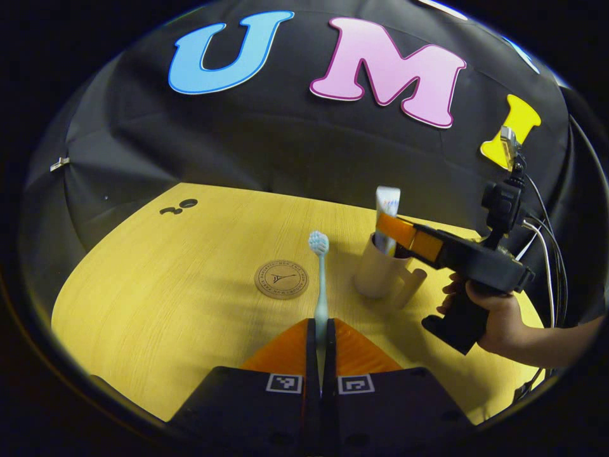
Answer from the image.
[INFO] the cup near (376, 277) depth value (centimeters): 27.3
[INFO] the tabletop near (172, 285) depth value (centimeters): 27.0
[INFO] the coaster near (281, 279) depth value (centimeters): 32.4
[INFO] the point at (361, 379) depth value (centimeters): 6.0
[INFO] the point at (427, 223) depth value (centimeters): 55.7
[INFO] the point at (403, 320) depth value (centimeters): 26.0
